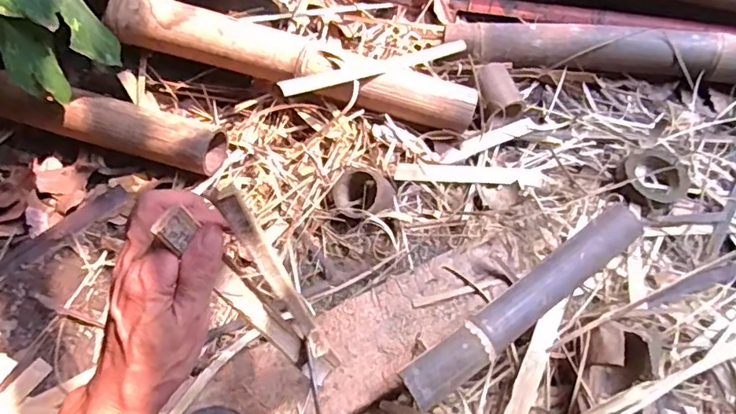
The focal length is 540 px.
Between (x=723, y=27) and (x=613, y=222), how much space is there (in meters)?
0.432

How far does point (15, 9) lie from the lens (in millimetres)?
639

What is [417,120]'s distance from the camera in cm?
81.5

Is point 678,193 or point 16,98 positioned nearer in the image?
point 678,193

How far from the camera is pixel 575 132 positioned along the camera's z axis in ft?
2.733

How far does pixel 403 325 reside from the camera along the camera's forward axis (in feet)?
2.156

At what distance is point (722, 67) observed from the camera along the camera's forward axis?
841mm

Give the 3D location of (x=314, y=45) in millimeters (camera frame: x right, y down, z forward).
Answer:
(-79, -243, 801)

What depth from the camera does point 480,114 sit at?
0.844 m

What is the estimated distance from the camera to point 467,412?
615mm

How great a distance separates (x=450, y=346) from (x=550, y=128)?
1.357 ft

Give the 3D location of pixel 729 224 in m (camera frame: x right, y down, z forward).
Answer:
(0.508, 0.024, 0.751)

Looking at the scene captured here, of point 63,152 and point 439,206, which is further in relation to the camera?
point 63,152

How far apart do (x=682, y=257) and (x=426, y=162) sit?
0.380m

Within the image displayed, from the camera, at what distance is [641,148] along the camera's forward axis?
31.00 inches

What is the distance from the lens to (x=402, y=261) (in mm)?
737

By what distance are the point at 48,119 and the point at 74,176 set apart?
103mm

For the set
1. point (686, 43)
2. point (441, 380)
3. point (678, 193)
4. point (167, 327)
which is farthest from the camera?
point (686, 43)

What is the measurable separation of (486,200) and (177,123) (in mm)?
462

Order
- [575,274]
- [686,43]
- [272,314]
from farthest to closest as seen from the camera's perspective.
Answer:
[686,43] > [575,274] > [272,314]

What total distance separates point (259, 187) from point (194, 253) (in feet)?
1.639

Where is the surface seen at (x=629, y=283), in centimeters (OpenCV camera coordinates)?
(33.6, 9.9, 68.9)

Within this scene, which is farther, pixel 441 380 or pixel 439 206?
pixel 439 206
